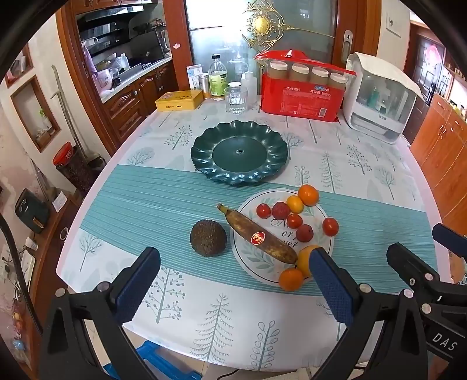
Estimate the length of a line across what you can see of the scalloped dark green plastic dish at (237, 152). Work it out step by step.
True span: about 23.9 cm
Opposite edges: (191, 157), (286, 146)
Span in the image = sqrt((286 - 191)^2 + (157 - 146)^2) = 96 px
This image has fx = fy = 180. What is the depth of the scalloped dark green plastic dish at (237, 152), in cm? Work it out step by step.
Depth = focal length * true span / span in the image = 180 * 23.9 / 96 = 44.8 cm
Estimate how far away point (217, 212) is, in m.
0.356
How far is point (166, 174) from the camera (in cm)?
42.5
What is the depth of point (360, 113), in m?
0.449
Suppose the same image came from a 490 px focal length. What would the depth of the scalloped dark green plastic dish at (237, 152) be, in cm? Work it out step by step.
Depth = focal length * true span / span in the image = 490 * 23.9 / 96 = 122.0 cm
